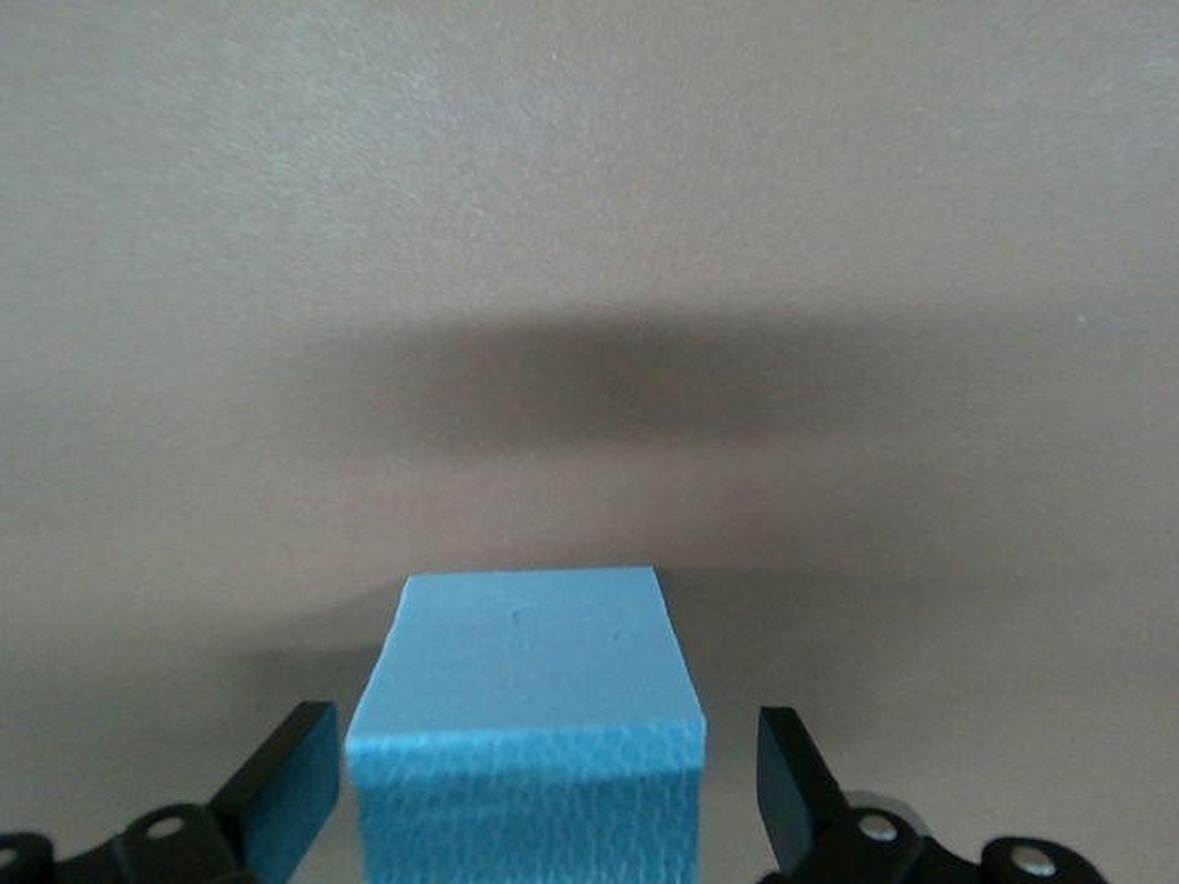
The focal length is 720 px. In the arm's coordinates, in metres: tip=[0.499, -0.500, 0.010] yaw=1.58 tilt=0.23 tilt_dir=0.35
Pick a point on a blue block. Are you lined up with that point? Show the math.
Blue block: pixel (525, 741)
Spot straight below the gripper: (550, 719)
Error right in the picture ~ -0.004 m
Error up in the picture ~ 0.028 m, after correcting for the viewing angle (in raw pixels, the point is below the landing spot)
Picture right, in the arm's axes = (cos(yaw), sin(yaw)) = (cos(1.58), sin(1.58)) = (-0.009, 1.000)
Picture up, in the arm's axes = (-sin(yaw), cos(yaw)) = (-1.000, -0.009)
Move = error right * picture right + error up * picture up = -0.004 * (-0.009, 1.000) + 0.028 * (-1.000, -0.009) = (-0.028, -0.004) m
Target = tip + move = (0.499, -0.500) + (-0.028, -0.004) = (0.471, -0.504) m
Distance to move = sqrt((-0.028)**2 + (-0.004)**2) = 0.028 m
Lined up (within 0.02 m)? 0.028 >= 0.02, so no
